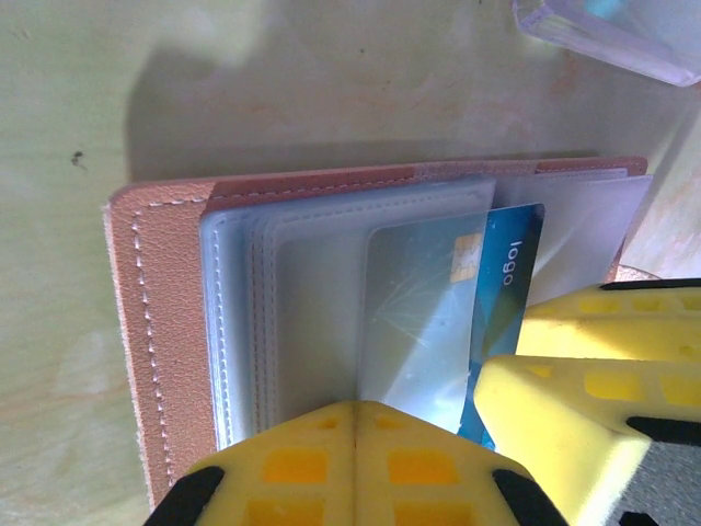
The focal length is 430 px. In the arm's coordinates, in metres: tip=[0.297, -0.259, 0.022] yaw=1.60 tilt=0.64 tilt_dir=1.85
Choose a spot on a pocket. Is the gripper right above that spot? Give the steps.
Pocket: pixel (422, 318)
Spot straight below the gripper: (355, 397)
Error right in the image ≈ 0.015 m
Error up in the image ≈ 0.018 m
Image right, in the arm's axes = (cos(yaw), sin(yaw)) = (cos(1.60), sin(1.60)) = (-0.029, 1.000)
Image up, in the arm's axes = (-sin(yaw), cos(yaw)) = (-1.000, -0.029)
Move = error right × image right + error up × image up = 0.015 × (-0.029, 1.000) + 0.018 × (-1.000, -0.029) = (-0.018, 0.014) m
Goal = tip + move = (0.297, -0.259) + (-0.018, 0.014) = (0.279, -0.245) m
Length of the move = √((-0.018)² + 0.014²) = 0.023 m
Lined up (within 0.02 m)? 0.023 ≥ 0.02, so no
